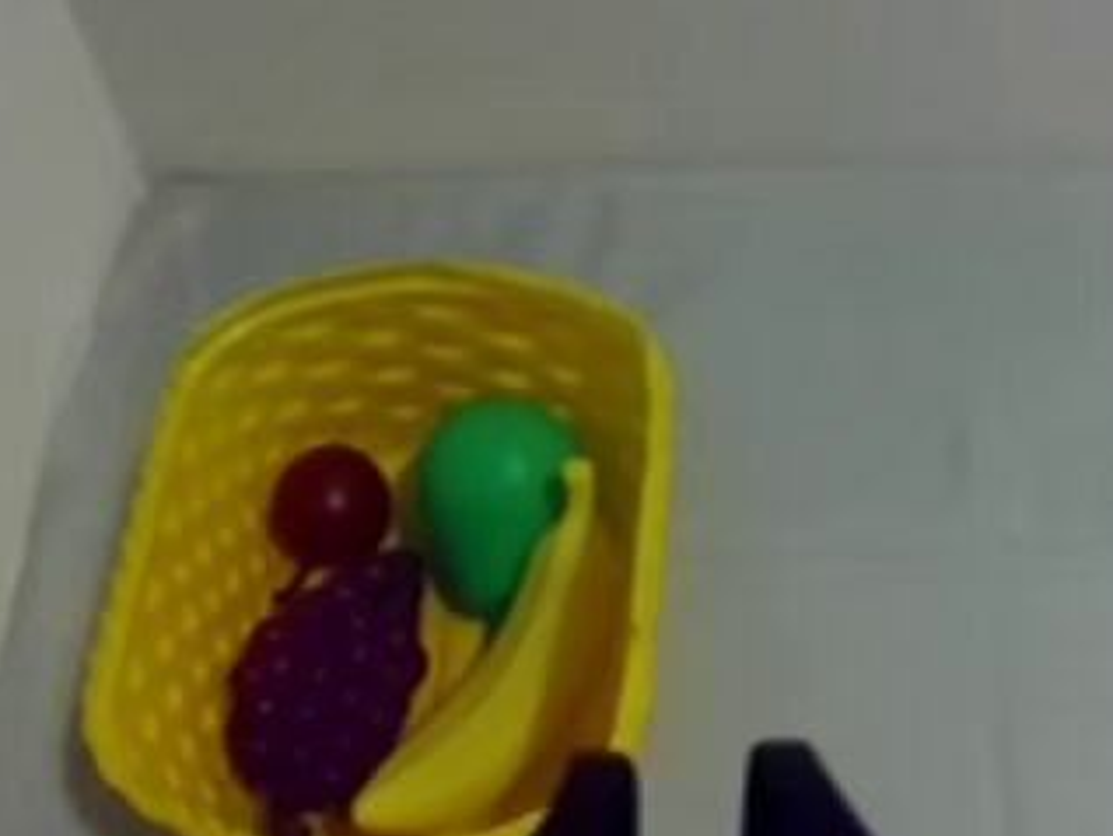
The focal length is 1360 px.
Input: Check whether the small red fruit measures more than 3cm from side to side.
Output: yes
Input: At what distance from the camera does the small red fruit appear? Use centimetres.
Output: 52.7
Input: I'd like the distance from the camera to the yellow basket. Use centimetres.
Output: 47.0
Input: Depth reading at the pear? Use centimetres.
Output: 50.5
